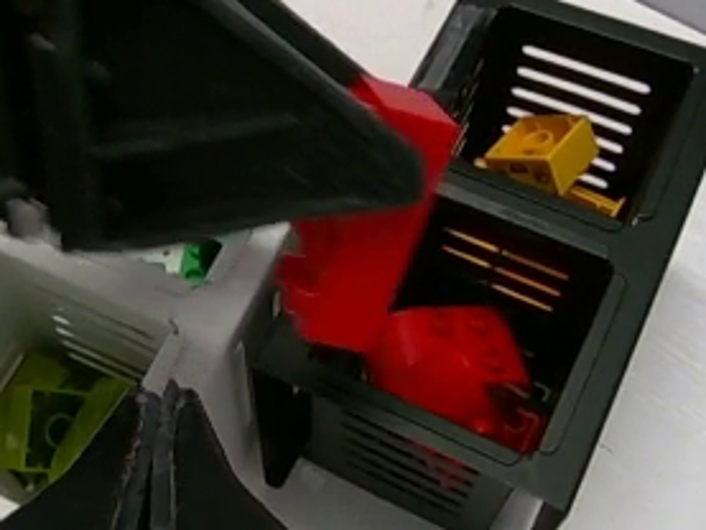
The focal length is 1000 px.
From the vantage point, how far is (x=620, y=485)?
1.449 feet

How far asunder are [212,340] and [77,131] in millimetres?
132

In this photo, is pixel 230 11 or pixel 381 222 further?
pixel 381 222

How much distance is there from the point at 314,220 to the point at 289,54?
51 millimetres

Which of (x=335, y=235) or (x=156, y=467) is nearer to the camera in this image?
(x=156, y=467)

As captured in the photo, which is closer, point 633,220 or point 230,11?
point 230,11

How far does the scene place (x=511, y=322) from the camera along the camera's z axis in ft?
1.334

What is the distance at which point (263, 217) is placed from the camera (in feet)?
0.768

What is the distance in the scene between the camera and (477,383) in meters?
0.350

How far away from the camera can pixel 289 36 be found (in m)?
0.259

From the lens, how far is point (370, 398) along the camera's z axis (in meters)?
0.317

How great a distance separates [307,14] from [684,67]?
0.793 ft

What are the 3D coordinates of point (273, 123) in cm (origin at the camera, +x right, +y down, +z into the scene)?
(-1.8, -3.2, 22.5)

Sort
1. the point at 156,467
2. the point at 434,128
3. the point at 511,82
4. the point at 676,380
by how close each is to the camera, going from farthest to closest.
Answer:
the point at 676,380 > the point at 511,82 > the point at 434,128 > the point at 156,467

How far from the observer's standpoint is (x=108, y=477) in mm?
103

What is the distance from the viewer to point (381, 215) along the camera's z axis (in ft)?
0.825

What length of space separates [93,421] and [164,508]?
0.923 ft

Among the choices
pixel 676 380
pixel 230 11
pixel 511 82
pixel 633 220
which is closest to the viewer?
pixel 230 11

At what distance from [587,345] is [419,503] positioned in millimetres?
115

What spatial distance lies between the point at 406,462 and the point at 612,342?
0.085 meters

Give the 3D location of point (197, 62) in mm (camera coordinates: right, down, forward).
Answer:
(-34, -44, 215)

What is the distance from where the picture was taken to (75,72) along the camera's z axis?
0.660 feet

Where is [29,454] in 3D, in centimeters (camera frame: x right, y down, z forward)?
(-12.0, 7.1, 35.8)
